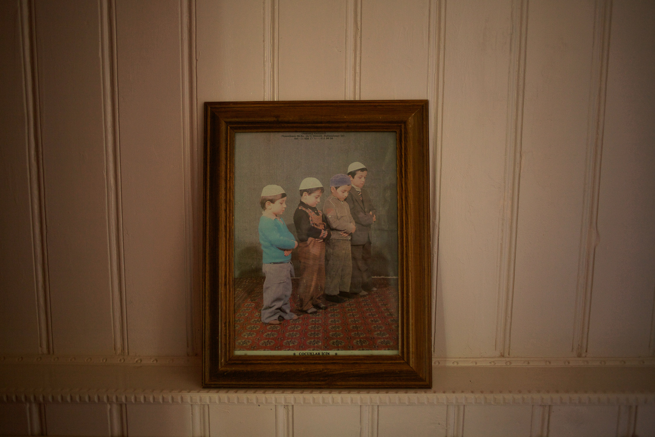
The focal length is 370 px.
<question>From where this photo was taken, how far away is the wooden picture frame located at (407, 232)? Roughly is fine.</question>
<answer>Maybe 40 cm.</answer>
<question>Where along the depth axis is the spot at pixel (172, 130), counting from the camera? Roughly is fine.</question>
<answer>Approximately 42 cm.</answer>
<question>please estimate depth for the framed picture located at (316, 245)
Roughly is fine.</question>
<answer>Estimated at 41 cm.</answer>
